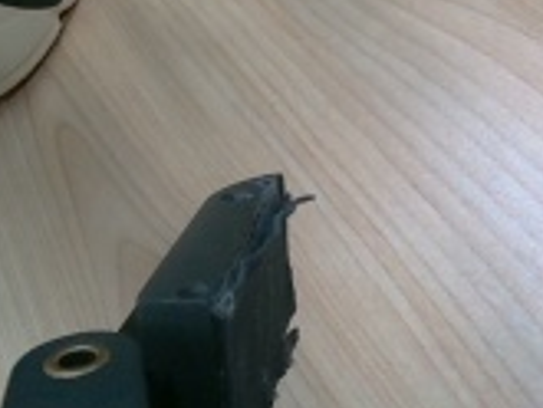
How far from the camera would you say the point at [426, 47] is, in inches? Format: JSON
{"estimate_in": 8.2}

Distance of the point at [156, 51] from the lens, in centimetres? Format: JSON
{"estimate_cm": 25.6}

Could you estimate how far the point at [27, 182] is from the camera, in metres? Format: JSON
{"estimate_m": 0.250}

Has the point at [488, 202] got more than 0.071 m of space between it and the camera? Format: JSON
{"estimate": true}

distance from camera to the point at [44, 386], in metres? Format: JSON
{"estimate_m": 0.069}

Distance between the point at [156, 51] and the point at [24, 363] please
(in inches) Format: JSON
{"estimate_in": 7.7}

